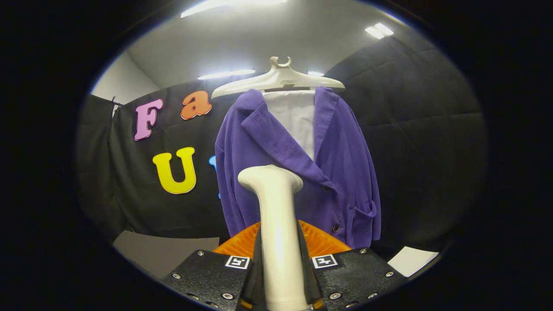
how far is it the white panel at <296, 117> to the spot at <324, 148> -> 101 millimeters
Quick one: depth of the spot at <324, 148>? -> 288 millimeters
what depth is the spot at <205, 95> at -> 805 millimeters
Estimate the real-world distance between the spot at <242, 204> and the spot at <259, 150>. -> 125 millimeters
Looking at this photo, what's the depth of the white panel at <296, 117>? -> 302 millimeters
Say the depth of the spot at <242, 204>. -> 257 millimeters
